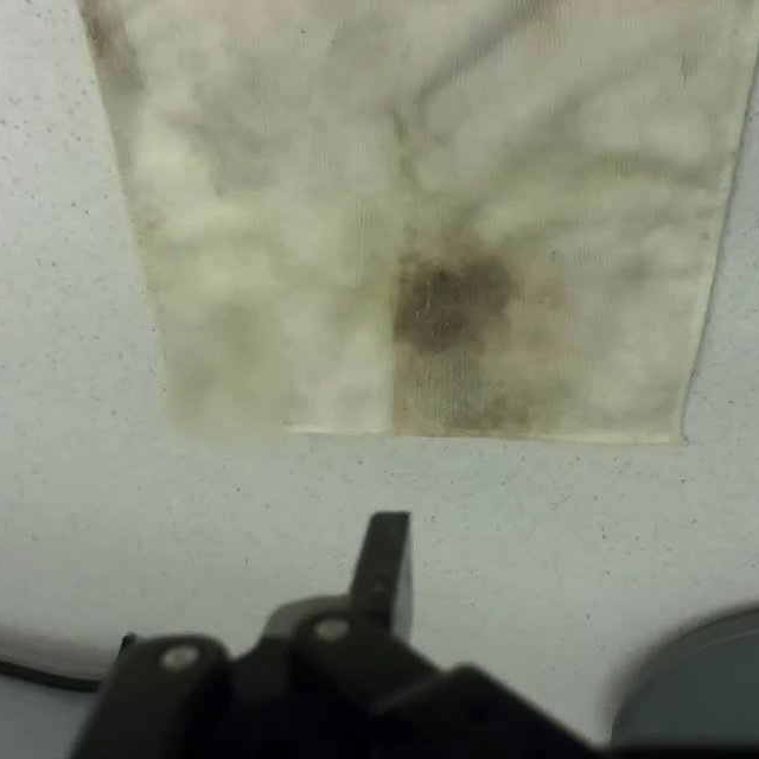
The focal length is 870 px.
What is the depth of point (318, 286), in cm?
45.6
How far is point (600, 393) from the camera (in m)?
0.48
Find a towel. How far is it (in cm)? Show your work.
Pixel: (446, 202)
Edge pixels: (129, 221), (725, 221)
Span in the image = 725 − 129 = 596 px
Physical span ≈ 29.5 cm
Depth = focal length × physical span ÷ span in the image = 870 × 29.5 ÷ 596 = 43.1 cm
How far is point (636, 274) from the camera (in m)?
0.43
